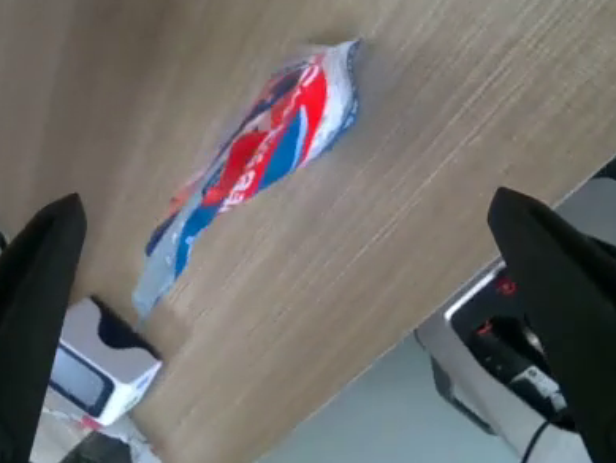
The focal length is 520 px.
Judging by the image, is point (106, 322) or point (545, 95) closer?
point (545, 95)

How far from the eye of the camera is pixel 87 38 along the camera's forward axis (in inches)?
15.76

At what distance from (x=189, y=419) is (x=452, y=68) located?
435 mm

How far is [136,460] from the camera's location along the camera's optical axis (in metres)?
0.57

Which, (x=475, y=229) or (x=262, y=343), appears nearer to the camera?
(x=475, y=229)

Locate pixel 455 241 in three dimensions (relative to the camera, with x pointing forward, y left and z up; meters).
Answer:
(0.350, -0.094, -0.007)

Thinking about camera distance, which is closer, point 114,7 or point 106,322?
point 114,7

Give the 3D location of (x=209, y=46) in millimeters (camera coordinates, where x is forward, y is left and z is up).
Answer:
(359, 69, 130)

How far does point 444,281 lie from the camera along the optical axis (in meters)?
0.36

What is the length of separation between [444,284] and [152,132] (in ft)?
0.82

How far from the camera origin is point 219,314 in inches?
18.26

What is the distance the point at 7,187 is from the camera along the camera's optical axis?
522mm

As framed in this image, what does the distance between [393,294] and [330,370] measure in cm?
9.8

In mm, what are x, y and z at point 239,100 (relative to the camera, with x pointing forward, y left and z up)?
(368, 49, 93)

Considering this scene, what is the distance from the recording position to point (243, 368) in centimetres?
48.0

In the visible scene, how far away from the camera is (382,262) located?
0.38 m

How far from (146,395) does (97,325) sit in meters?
0.11

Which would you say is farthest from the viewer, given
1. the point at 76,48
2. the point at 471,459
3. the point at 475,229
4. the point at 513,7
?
the point at 471,459

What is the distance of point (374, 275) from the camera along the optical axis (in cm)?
38.5

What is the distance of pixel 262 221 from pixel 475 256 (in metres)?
0.15

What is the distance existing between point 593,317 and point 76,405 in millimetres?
550

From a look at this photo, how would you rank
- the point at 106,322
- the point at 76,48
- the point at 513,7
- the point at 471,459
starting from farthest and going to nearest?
the point at 471,459
the point at 106,322
the point at 76,48
the point at 513,7

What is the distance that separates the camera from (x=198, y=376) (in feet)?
1.68
